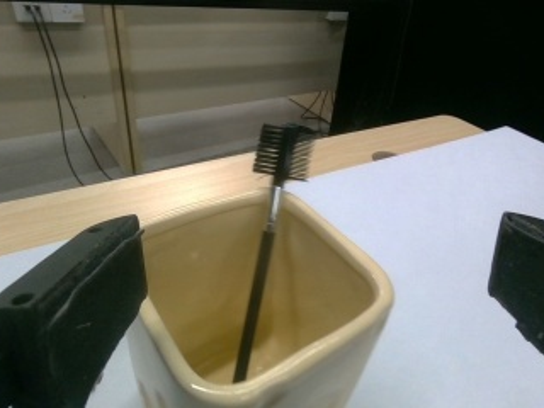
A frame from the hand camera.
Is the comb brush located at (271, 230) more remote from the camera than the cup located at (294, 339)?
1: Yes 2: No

2: No

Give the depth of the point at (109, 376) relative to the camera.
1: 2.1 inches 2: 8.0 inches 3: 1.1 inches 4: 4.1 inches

2: 8.0 inches

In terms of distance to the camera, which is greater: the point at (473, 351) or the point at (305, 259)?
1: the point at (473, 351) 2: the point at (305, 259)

1: the point at (473, 351)

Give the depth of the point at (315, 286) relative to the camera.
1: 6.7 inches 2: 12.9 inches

1: 6.7 inches

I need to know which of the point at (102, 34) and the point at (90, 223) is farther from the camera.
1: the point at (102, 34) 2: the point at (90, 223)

1: the point at (102, 34)

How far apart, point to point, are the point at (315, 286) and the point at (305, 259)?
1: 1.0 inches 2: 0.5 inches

2: 0.5 inches

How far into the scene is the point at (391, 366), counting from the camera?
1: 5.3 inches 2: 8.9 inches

2: 8.9 inches

